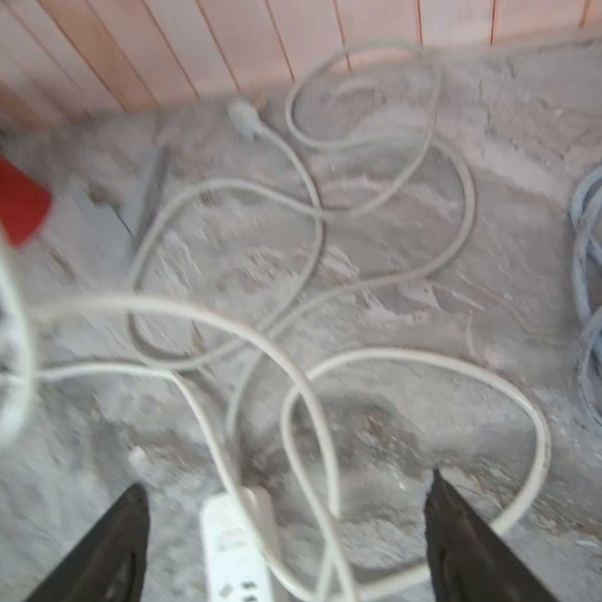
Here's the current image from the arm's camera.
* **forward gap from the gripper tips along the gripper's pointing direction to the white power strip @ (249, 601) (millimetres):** 63
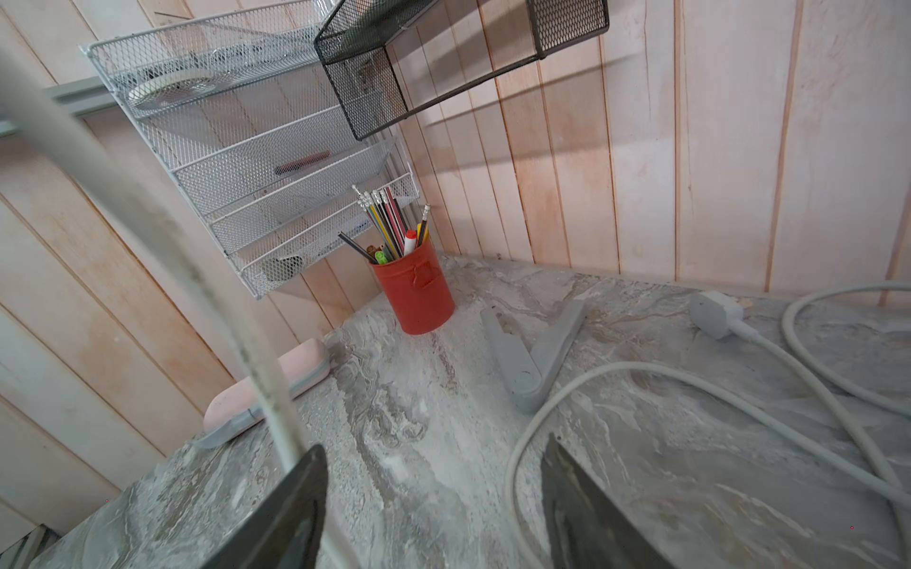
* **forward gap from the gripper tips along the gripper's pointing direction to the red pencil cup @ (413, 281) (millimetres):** 325
